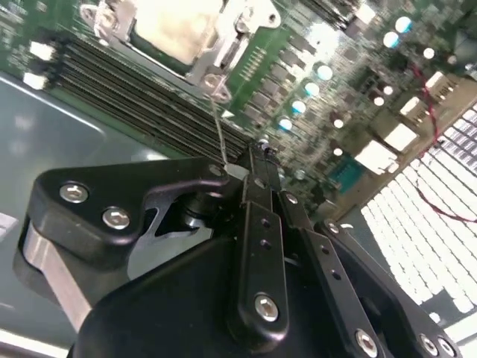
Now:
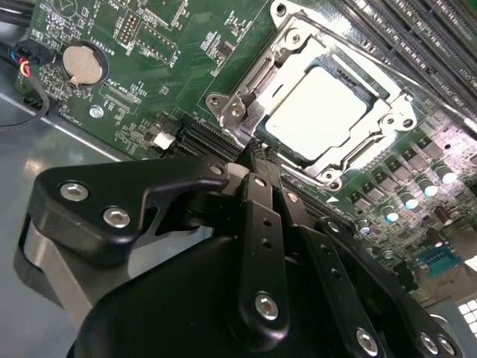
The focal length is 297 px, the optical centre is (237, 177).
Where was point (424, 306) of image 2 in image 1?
[336, 221]
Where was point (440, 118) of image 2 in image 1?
[301, 11]
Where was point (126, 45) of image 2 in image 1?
out of view
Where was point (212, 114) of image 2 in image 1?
[90, 27]
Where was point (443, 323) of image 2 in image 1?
[349, 229]
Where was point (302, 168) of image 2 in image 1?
[184, 76]
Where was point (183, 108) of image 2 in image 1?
[63, 24]
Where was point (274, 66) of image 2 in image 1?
out of view
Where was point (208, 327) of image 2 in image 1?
on the gripper
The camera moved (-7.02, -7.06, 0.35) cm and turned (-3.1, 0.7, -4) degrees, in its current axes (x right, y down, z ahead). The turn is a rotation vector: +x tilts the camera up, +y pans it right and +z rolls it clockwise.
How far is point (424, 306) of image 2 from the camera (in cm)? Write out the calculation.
In image 1: (336, 221)
Lens distortion: small
Without the rotation = (336, 221) rotated by (3.1, -0.7, 4) degrees = (329, 211)
Shift in x = 329 - 424 = -95 px
Pixels from centre = 329 - 237 = 92 px
Depth = (focal length × move right - pixels from centre × move ahead) / shift = (297 × (-7.02) - 92 × 0.35) / (-95) = (-2084.94 - 32.2) / (-95) = -2117.14 / (-95) = 22.3 cm
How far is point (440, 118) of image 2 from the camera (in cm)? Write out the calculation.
In image 1: (301, 11)
Lens distortion: small
Without the rotation = (301, 11) rotated by (3.1, -0.7, 4) degrees = (312, -5)
Shift in x = 312 - 440 = -128 px
Pixels from centre = 312 - 237 = 75 px
Depth = (focal length × move right - pixels from centre × move ahead) / shift = (297 × (-7.02) - 75 × 0.35) / (-128) = (-2084.94 - 26.25) / (-128) = -2111.19 / (-128) = 16.5 cm
